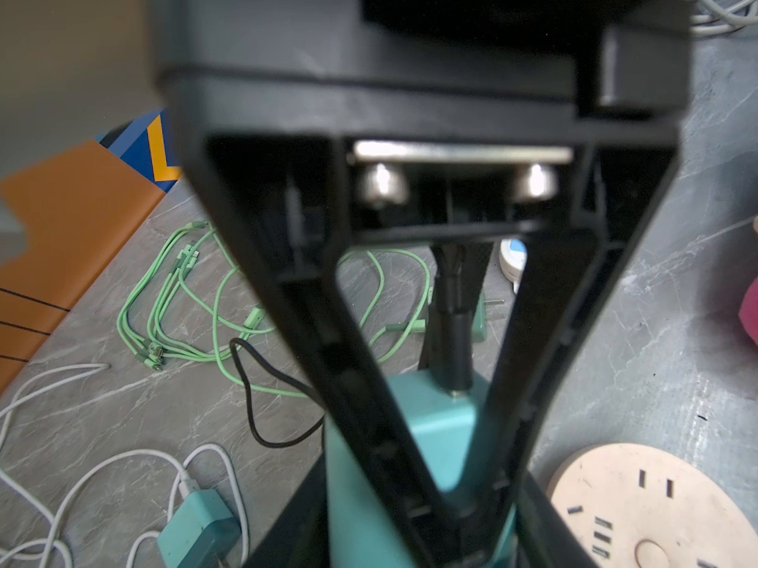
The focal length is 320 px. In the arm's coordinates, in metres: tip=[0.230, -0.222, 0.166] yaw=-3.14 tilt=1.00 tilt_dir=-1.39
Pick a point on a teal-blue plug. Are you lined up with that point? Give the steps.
Teal-blue plug: pixel (200, 533)
Where the gripper would land if lowered straight down: (479, 461)
Error right in the image ≈ -0.200 m
Error up in the image ≈ -0.042 m
Image right, in the arm's axes = (cos(yaw), sin(yaw)) = (cos(-3.14), sin(-3.14)) = (-1.000, -0.002)
Image up, in the arm's axes = (-sin(yaw), cos(yaw)) = (0.002, -1.000)
Move = error right × image right + error up × image up = -0.200 × (-1.000, -0.002) + (-0.042) × (0.002, -1.000) = (0.200, 0.042) m
New position = tip + move = (0.230, -0.222) + (0.200, 0.042) = (0.430, -0.180) m
Length of the move = √(0.200² + 0.042²) = 0.204 m
Lined up (within 0.02 m)? 0.204 ≥ 0.02, so no
